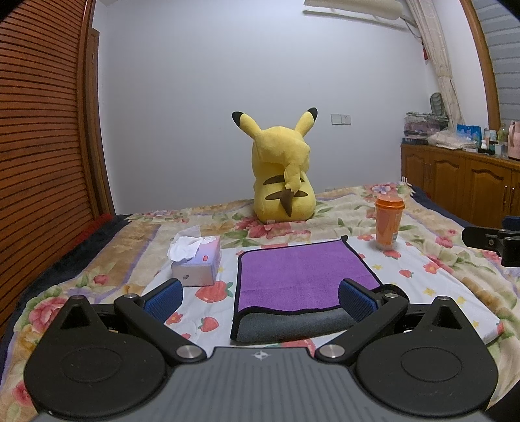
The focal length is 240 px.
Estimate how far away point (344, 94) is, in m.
1.656
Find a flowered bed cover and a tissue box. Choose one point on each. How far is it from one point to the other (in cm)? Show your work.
Flowered bed cover: at (129, 263), depth ≈ 61.9 cm
Tissue box: at (199, 270), depth ≈ 48.7 cm
Offset in the image plane ≈ 25.5 cm
Depth offset = 61.9 - 48.7 = 13.2 cm
Distance = sqrt(offset in the image plane^2 + depth offset^2) = sqrt(25.5^2 + 13.2^2) = 28.7 cm
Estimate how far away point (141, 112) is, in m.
1.581
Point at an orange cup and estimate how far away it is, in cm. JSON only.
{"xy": [389, 205], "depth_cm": 53.5}
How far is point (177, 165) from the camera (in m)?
1.761
